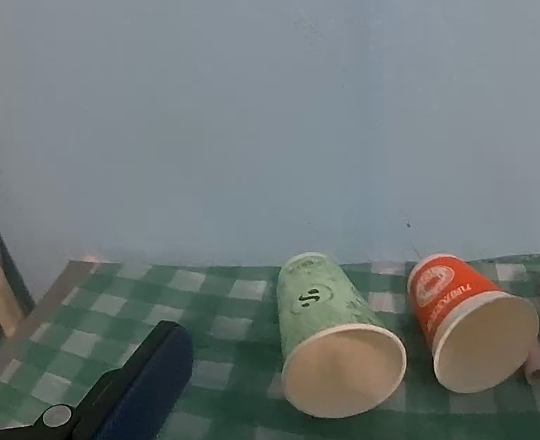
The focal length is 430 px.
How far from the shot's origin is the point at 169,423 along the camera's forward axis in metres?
0.30

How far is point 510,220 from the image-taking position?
0.41 m

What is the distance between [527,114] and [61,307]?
52.1 centimetres

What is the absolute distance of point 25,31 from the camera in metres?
0.39

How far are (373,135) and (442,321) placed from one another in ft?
0.61

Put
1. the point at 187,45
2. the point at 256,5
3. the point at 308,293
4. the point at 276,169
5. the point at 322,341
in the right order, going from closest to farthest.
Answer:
the point at 322,341, the point at 308,293, the point at 256,5, the point at 187,45, the point at 276,169

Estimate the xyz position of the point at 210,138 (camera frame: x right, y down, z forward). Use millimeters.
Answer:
(-59, -78, 415)

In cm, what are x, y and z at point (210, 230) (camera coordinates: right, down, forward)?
(-6.4, 1.1, 46.4)

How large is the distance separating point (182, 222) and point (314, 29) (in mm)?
243

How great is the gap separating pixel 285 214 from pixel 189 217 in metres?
0.10

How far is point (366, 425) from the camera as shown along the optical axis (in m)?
0.28

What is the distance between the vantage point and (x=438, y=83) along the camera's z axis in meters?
0.35

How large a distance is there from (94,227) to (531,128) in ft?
1.62

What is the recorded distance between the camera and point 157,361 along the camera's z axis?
100 millimetres

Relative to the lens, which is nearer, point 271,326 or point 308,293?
point 308,293

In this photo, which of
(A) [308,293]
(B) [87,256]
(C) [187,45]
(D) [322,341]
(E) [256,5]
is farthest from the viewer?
(B) [87,256]

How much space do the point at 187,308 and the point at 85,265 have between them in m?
0.17

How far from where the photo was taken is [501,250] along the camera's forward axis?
16.79 inches

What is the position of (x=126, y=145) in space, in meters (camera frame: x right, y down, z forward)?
(-0.154, -0.075, 0.433)

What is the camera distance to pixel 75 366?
0.35 meters

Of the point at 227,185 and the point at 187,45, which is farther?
the point at 227,185

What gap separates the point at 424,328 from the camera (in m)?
0.31
